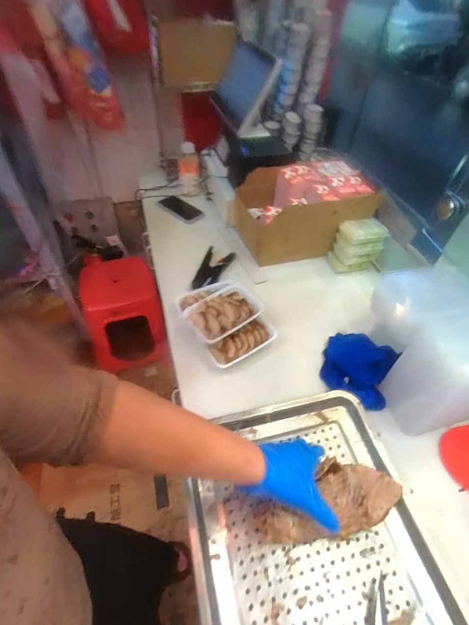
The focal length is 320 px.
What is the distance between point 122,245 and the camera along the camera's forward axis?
151.5 centimetres

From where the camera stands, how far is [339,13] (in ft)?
2.923

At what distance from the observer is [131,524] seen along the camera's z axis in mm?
1133

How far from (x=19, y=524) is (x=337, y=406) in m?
0.510

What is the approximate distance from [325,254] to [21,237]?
964mm

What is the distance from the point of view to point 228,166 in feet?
3.322

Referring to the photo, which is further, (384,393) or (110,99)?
(110,99)

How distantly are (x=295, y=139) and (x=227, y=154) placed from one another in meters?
0.215

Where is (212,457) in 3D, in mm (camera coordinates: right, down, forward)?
(-26, 165, 368)

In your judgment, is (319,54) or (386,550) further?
(319,54)

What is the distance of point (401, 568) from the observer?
462 millimetres

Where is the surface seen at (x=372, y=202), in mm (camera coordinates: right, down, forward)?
(359, -286, 826)

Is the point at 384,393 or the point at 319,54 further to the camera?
the point at 319,54

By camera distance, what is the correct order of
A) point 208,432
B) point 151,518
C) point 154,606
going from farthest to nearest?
1. point 151,518
2. point 154,606
3. point 208,432

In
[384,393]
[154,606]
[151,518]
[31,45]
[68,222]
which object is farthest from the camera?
[68,222]

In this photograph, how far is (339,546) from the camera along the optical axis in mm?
478

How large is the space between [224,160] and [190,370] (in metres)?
0.707

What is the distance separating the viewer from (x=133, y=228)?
4.815 ft

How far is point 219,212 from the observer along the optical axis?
3.450ft

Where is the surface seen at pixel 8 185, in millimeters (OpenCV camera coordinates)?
(-690, -388, 966)

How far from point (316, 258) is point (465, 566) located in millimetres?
689

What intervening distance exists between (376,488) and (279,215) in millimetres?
594

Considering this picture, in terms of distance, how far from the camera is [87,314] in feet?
3.950
